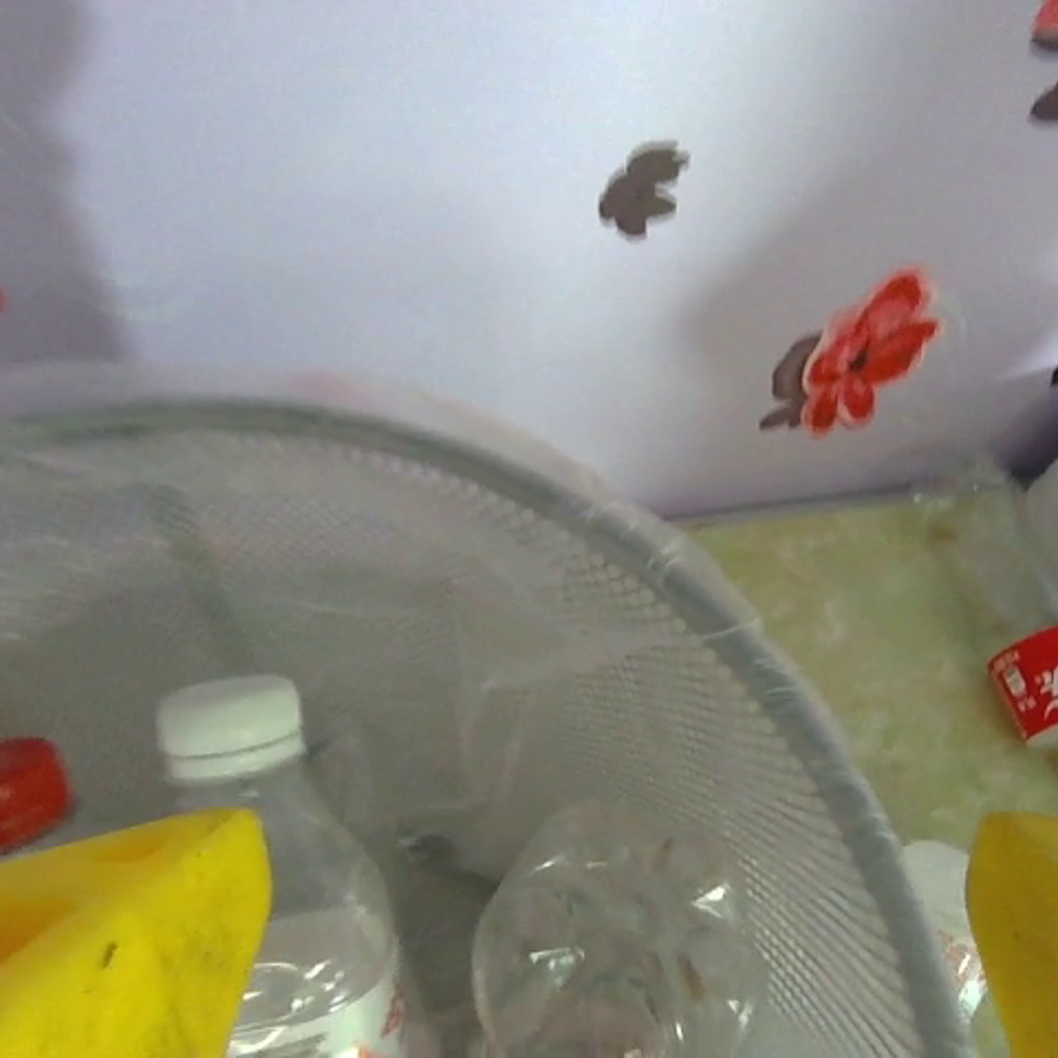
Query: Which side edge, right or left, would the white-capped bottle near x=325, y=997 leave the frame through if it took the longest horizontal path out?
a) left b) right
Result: b)
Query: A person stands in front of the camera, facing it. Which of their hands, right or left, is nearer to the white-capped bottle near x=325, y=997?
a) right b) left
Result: a)
